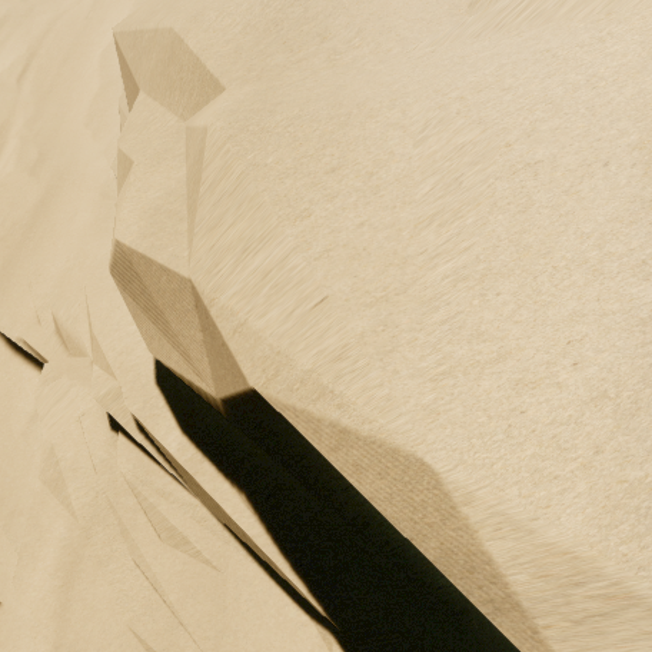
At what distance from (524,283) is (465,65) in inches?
36.2

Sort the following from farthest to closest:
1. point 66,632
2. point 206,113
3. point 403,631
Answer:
point 66,632, point 403,631, point 206,113

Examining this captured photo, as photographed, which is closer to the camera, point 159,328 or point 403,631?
point 159,328

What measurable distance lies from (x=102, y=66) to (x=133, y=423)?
10.7m

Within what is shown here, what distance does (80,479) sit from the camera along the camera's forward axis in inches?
180

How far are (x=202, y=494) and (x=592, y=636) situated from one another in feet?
9.91

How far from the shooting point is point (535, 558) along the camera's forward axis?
3.83 feet

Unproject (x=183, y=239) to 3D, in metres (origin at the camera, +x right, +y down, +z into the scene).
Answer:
(-0.70, -0.43, 2.24)

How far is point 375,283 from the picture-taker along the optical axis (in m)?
1.48

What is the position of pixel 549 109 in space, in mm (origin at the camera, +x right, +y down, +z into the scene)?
(669, -650, 1334)

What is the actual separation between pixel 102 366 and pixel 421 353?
12.5ft

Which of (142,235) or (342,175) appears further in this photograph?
(142,235)

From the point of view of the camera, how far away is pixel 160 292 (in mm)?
2387

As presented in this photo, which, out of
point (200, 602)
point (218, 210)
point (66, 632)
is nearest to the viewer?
point (218, 210)

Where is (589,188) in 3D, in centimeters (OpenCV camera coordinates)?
(73, -38, 124)

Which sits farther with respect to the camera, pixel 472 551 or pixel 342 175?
pixel 342 175

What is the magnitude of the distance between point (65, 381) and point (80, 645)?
8.29 ft

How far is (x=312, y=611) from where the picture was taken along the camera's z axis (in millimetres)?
3578

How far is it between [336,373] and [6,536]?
7.68 metres

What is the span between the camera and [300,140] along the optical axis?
5.93 feet

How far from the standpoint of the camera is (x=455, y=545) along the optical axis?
4.34ft

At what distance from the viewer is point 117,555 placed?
4.26 meters

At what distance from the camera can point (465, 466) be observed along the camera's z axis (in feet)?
4.02
